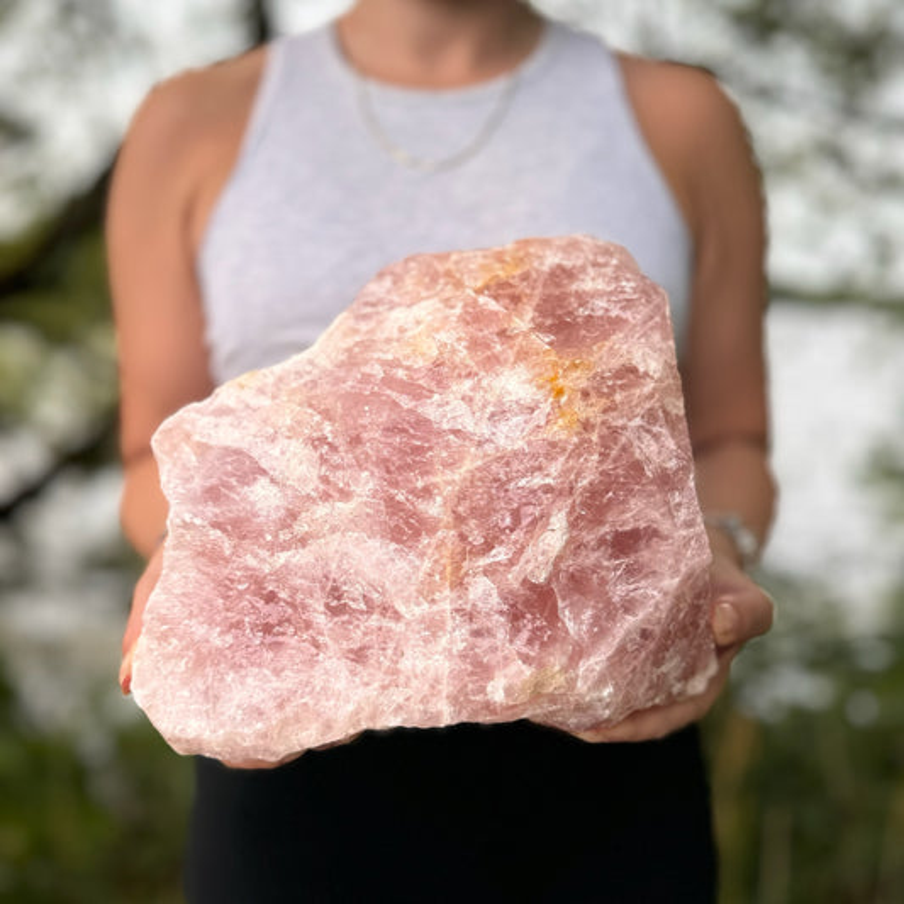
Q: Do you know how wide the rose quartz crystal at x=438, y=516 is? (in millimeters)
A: 340 mm
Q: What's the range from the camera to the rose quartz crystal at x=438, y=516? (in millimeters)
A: 935 mm
